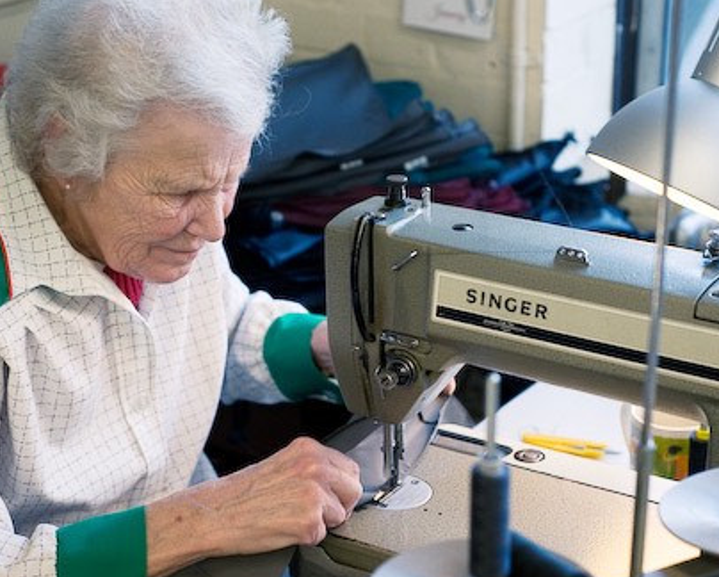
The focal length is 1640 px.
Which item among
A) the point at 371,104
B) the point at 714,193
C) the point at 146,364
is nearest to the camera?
the point at 714,193

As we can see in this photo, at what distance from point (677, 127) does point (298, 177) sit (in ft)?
3.92

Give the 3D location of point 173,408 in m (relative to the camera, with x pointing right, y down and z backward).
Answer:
(-0.22, 0.14, -1.93)

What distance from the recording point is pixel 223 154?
1668 millimetres

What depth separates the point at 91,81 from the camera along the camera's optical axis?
1.62 meters

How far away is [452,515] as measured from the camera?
1680mm

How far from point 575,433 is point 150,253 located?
64 centimetres

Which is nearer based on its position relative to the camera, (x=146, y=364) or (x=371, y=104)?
(x=146, y=364)

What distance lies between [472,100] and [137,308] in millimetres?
1320

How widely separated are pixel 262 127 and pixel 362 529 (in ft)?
1.43

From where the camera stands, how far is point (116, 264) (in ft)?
5.75

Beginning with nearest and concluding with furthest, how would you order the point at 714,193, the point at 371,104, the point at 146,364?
the point at 714,193, the point at 146,364, the point at 371,104

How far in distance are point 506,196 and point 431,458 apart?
3.31 feet

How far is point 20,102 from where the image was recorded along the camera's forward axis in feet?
5.57

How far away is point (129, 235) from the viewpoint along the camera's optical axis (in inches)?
67.4

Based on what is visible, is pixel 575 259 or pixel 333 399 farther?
pixel 333 399

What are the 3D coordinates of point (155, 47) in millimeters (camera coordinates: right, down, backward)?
(-198, -235, -1601)

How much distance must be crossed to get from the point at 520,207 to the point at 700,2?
57 cm

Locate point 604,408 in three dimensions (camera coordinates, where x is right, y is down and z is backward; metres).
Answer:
(0.32, 0.16, -2.17)

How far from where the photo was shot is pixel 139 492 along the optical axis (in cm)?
188

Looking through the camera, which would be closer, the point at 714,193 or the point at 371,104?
the point at 714,193

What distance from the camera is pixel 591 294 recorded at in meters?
1.54

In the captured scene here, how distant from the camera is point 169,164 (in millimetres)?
1649
